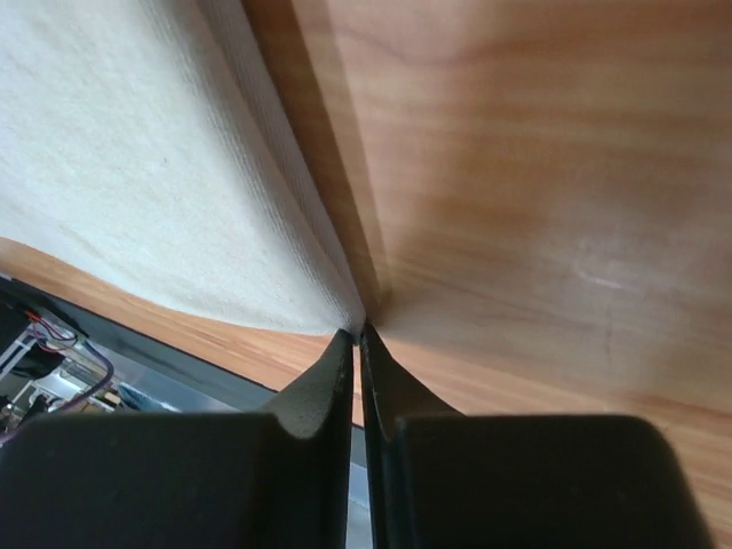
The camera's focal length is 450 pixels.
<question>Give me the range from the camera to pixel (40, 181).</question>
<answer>~170 mm</answer>
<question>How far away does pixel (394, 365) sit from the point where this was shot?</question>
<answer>~104 mm</answer>
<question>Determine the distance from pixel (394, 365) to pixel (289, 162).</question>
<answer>~52 mm</answer>
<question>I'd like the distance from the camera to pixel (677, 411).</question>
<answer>~109 mm</answer>
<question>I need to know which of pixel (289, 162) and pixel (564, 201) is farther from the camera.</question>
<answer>Pixel (289, 162)</answer>
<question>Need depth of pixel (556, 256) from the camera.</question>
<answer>~84 mm</answer>
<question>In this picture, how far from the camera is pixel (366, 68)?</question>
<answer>~69 mm</answer>
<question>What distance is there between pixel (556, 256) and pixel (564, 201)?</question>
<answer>~15 mm</answer>
